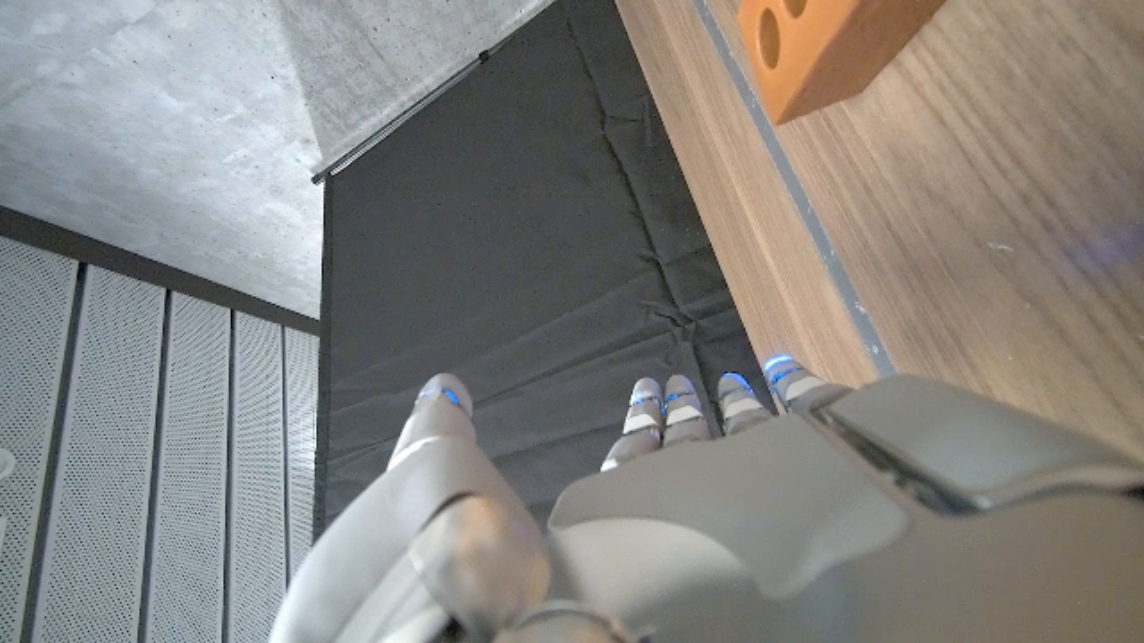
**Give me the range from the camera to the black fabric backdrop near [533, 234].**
75.8 centimetres.

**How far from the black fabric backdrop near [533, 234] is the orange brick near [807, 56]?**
64.7 centimetres.

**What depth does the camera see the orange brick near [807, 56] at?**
13.8 centimetres.

